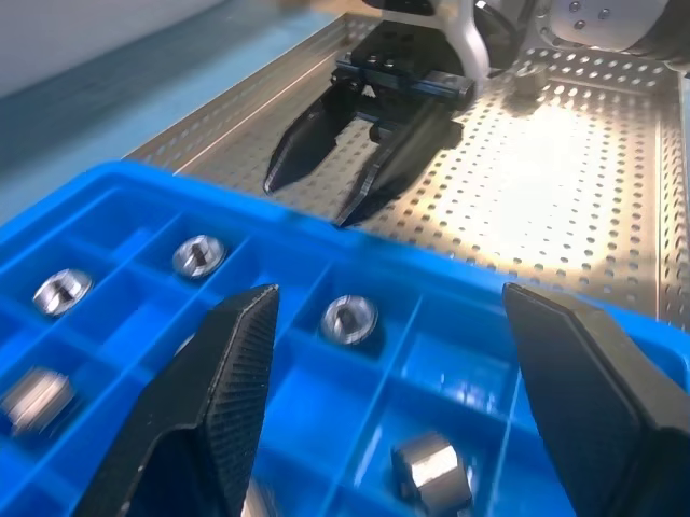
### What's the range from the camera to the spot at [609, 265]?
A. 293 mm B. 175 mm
A. 293 mm

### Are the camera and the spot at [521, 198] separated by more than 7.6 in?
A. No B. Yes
B. Yes

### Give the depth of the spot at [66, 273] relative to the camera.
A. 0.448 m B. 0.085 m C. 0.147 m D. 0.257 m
D. 0.257 m

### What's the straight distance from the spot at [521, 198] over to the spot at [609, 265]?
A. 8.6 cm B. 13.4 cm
A. 8.6 cm

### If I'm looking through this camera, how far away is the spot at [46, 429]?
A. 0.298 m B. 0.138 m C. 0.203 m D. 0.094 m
C. 0.203 m

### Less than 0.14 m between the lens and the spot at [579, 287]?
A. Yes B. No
B. No

